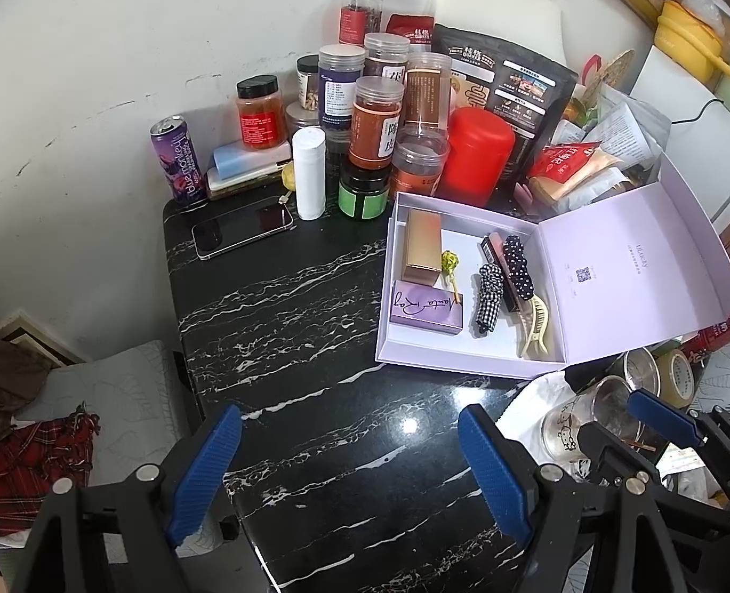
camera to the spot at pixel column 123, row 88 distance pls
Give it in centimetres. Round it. about 29 centimeters
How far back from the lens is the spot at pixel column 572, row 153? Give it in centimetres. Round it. about 45 centimeters
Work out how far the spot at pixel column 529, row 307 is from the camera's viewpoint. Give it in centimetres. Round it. about 38 centimeters
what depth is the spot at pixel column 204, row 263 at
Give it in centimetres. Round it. about 41 centimeters
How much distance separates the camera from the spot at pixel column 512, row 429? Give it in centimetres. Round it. about 33 centimeters
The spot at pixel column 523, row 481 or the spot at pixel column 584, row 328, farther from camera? the spot at pixel column 584, row 328
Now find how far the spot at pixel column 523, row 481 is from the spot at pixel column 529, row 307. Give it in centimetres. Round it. about 36 centimeters
